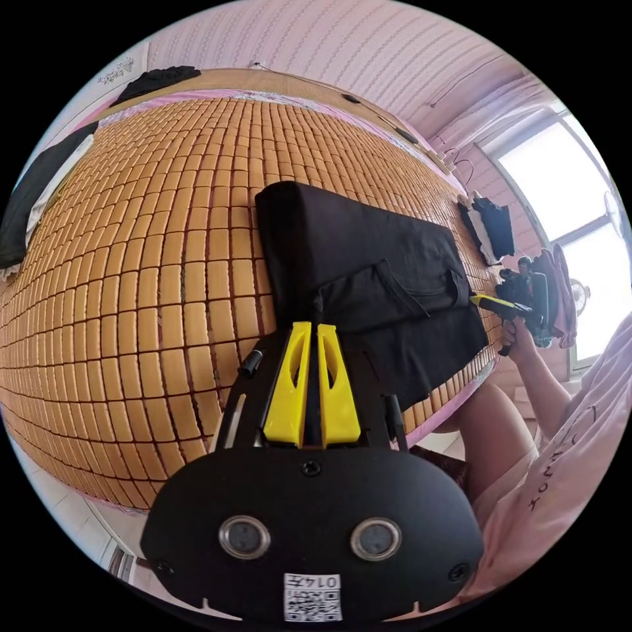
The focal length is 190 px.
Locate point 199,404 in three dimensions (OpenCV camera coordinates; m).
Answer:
(-0.114, 0.079, 0.144)

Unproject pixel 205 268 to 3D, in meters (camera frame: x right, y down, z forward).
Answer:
(-0.123, -0.056, 0.173)

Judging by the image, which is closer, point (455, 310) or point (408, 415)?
point (408, 415)

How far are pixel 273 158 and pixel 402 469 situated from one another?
41.0 centimetres

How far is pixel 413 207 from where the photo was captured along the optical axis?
1.318 feet

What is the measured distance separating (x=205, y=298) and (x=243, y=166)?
23.4cm

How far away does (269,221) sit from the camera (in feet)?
0.652

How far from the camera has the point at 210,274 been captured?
0.175 meters

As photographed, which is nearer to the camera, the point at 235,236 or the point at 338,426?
the point at 338,426

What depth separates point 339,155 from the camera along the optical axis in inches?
13.10

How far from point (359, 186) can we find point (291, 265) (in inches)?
11.05

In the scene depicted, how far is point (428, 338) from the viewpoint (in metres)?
0.272

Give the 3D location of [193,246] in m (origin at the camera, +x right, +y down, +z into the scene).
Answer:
(-0.143, -0.084, 0.172)

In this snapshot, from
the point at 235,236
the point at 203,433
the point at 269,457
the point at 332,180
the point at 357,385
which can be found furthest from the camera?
the point at 332,180

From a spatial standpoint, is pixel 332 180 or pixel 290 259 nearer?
pixel 290 259

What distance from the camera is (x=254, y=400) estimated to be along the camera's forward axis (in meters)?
0.070

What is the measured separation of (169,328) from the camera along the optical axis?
0.147 metres

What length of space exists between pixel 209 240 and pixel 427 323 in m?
0.336

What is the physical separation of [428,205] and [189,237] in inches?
24.38

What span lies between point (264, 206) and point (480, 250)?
84.6cm

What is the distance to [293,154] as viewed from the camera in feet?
0.900

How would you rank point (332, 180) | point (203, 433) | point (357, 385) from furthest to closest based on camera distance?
point (332, 180), point (203, 433), point (357, 385)

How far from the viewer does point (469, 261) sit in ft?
1.597
